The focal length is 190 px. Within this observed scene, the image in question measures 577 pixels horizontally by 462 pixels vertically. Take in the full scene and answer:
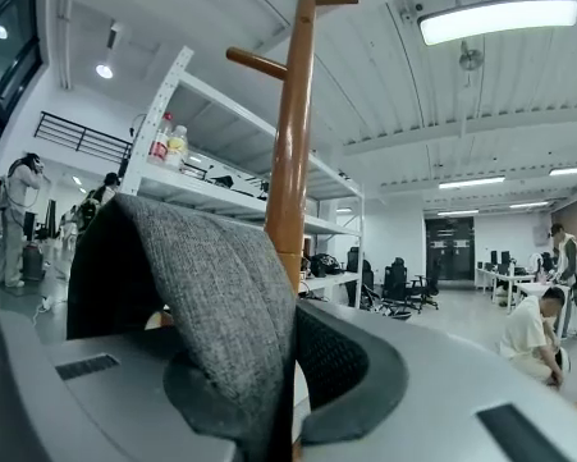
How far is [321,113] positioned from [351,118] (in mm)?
388

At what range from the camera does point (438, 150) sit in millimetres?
2403

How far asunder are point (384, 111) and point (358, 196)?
3.661ft

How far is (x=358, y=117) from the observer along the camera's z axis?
80.82 inches

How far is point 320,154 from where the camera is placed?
111.13 inches

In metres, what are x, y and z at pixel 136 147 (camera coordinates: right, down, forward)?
(-0.483, -0.246, 0.478)

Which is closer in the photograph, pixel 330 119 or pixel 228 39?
pixel 228 39

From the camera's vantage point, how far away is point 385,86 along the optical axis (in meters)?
1.497

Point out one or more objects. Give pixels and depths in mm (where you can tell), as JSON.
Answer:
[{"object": "strap", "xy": [210, 294]}, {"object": "rack", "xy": [289, 128], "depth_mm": 150}]

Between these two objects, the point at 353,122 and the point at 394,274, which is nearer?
the point at 353,122

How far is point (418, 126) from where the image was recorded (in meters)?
1.998

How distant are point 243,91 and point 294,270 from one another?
7.485 ft

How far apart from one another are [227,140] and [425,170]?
146.84 inches

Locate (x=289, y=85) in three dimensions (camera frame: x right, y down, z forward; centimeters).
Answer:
(0.1, -14.2, 15.7)

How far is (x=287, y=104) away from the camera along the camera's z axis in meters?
0.155

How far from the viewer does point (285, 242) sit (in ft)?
0.468

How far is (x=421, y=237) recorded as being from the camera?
4.407 metres

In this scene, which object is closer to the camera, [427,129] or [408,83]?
[408,83]
